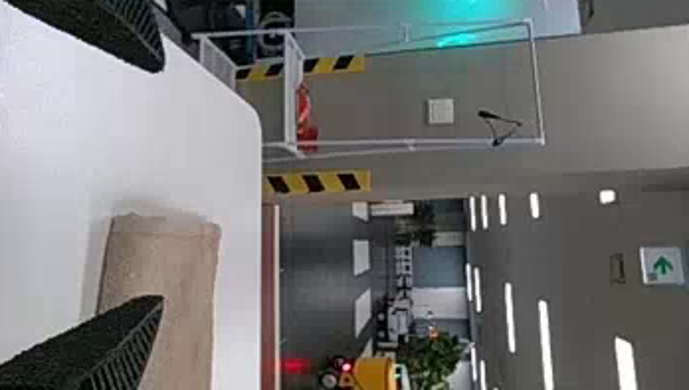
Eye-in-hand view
Query: Need depth of pixel [563, 113] from the camera. Round it.
Result: Estimated at 202 centimetres.
Query: Hey, which is nearer the camera, pixel [608, 202] or pixel [204, 357]?
Result: That's pixel [204, 357].
Query: From where this photo was taken, how far away is pixel [117, 228]? Round it.
Result: 34 centimetres, roughly.
Query: I'm checking: pixel [549, 30] further than 370 centimetres from the camera? Yes or no?
Result: No.
Query: In this picture, how far from the camera is pixel [408, 147]? Round it.
Result: Depth: 200 centimetres.
